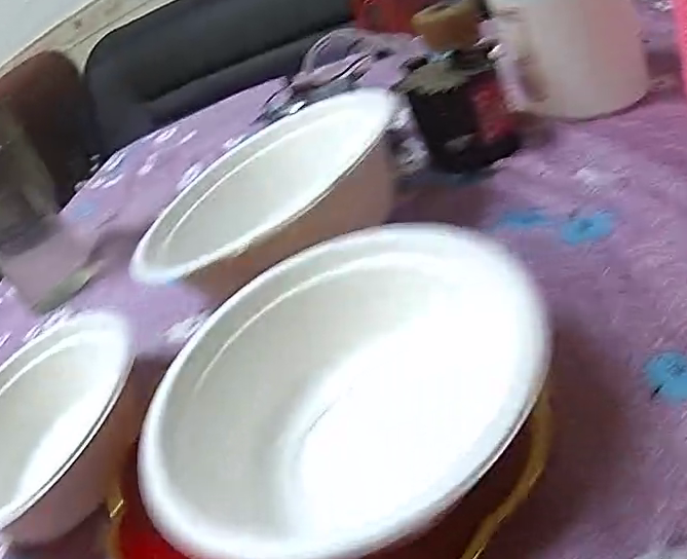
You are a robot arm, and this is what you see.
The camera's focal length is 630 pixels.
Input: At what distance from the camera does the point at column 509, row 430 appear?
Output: Around 14.5 cm
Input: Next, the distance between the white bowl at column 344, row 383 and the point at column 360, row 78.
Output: Around 22.7 cm
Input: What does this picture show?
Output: It shows a slightly blurry view of a table set with empty bowls and a few containers, with a dark chair behind it.
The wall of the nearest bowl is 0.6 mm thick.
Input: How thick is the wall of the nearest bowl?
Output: The wall of the nearest bowl is 0.6 mm thick.
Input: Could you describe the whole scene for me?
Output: Several empty white bowls sit on a table covered with a purple patterned cloth. Behind them are a dark container with a brownish top, a pale cylindrical container and some cables, and a clear container stands on the left. A dark chair is visible at the far side of the table, and the picture is somewhat blurry.
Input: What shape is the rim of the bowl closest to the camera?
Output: Its rim is round.
